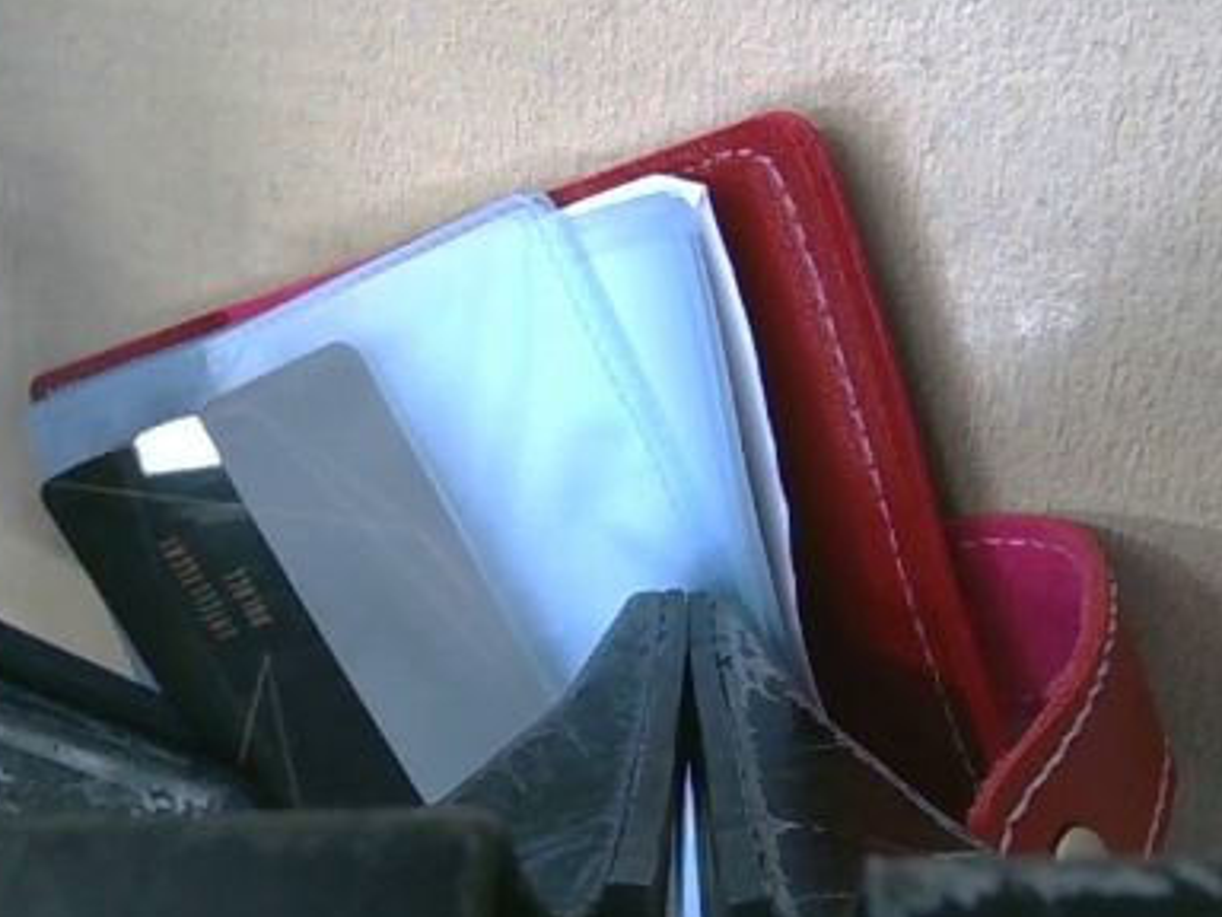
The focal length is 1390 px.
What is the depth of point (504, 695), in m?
0.16
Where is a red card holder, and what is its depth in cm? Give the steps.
Location: (975, 660)
Edges: (700, 138), (1072, 831)
Span in pixels = √((1072 - 700)² + (831 - 138)²) = 787 px
Real span ≈ 6.9 cm
Depth = focal length · real span / span in pixels = 1390 · 6.9 / 787 = 12.2 cm
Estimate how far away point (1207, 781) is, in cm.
12.7
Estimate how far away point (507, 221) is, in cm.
14.4
